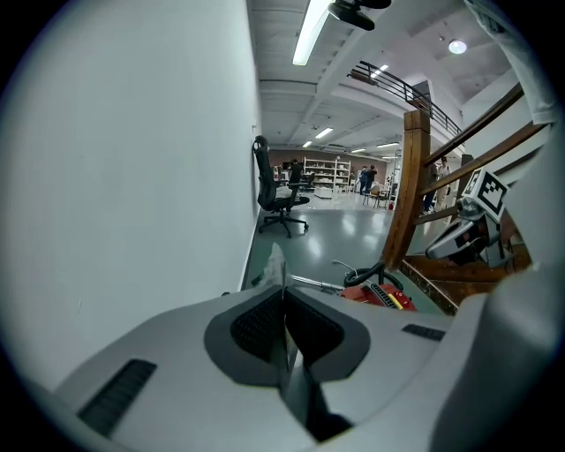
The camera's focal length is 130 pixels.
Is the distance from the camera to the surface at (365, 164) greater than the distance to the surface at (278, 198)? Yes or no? Yes.
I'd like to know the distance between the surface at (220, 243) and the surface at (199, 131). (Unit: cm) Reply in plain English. The real-world distance between the surface at (220, 243) and the surface at (199, 131) is approximately 40.1 cm.
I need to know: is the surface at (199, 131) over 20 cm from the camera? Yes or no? Yes.
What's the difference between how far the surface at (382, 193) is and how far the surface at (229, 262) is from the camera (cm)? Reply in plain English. The depth of the surface at (382, 193) exceeds that of the surface at (229, 262) by 348.2 cm.
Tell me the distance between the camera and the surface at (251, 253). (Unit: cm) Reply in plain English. Measured from the camera, the surface at (251, 253) is 118.5 cm away.
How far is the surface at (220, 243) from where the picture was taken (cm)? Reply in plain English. The surface at (220, 243) is at a depth of 50.3 cm.
